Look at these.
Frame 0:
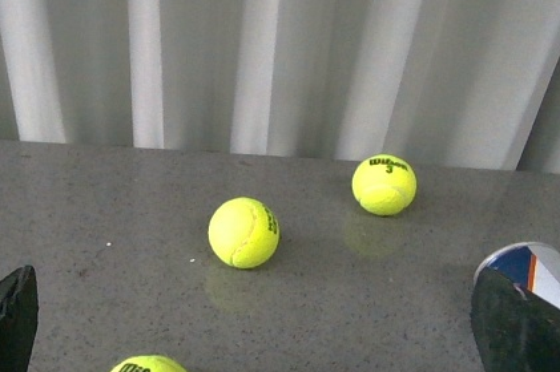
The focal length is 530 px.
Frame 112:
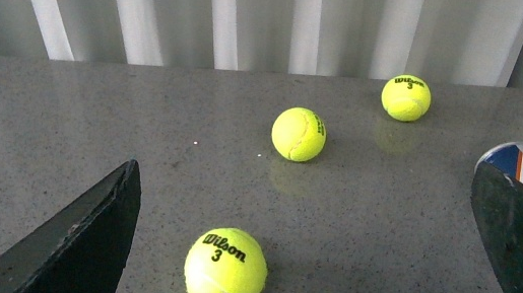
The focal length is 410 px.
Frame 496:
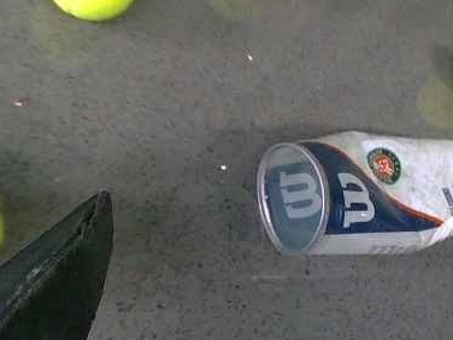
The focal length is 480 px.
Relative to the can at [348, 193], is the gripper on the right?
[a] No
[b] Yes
a
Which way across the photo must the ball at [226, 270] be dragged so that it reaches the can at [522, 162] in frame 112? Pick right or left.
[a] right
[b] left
a
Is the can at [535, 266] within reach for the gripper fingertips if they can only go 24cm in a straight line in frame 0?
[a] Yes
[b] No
b
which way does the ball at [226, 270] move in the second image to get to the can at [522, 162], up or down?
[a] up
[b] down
a
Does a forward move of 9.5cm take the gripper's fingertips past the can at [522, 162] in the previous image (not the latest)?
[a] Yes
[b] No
b
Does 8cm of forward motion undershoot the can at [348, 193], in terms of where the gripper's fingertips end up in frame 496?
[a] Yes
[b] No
a
